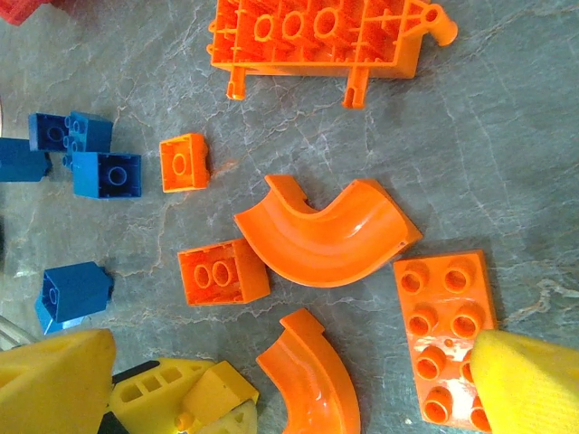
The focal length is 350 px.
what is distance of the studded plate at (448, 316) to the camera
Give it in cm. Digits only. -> 13
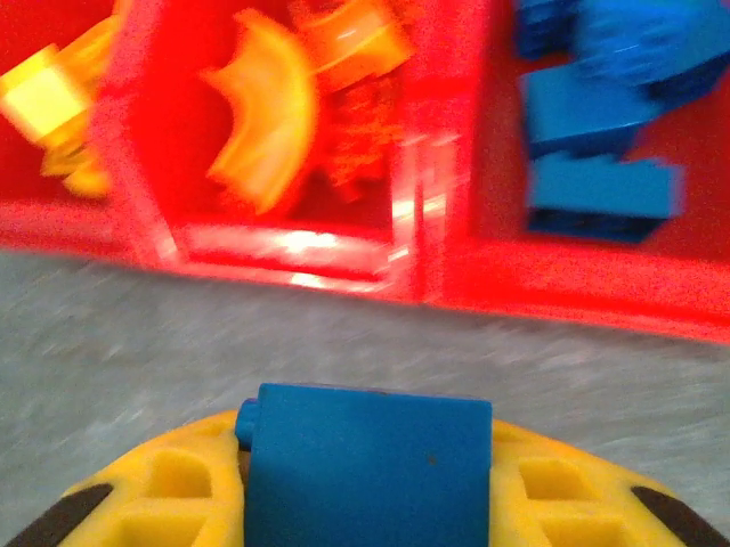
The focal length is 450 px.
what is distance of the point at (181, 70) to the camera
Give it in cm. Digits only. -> 18
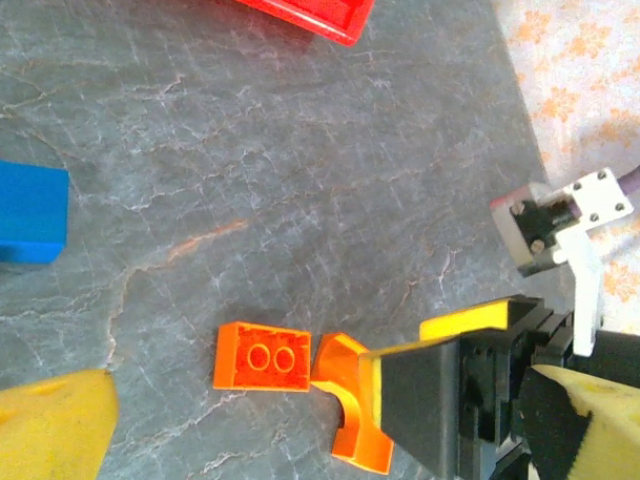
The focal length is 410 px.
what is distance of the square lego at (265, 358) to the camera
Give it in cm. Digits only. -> 21
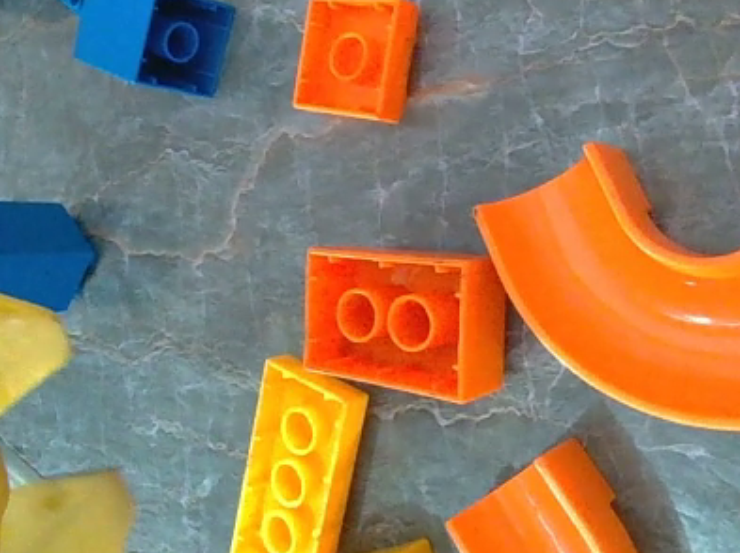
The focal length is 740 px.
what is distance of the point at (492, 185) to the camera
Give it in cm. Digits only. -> 18
